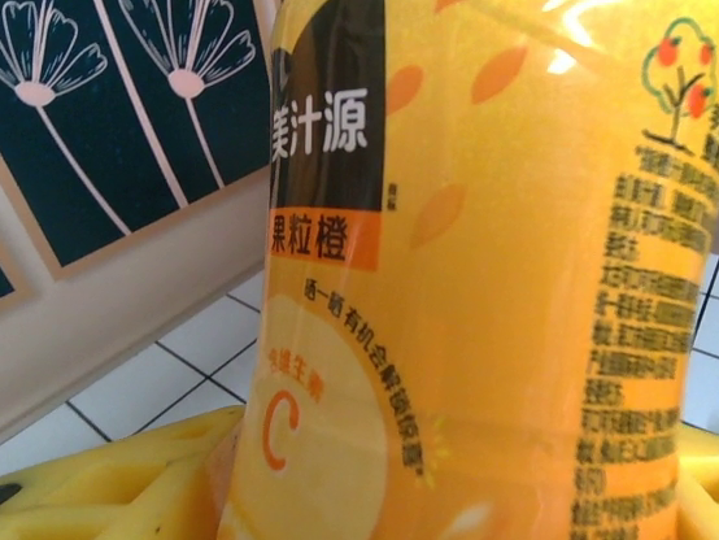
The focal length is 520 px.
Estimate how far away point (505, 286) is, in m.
0.054
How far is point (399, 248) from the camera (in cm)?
5.7
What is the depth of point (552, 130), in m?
0.054
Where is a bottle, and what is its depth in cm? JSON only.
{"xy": [492, 255], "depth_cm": 5.4}
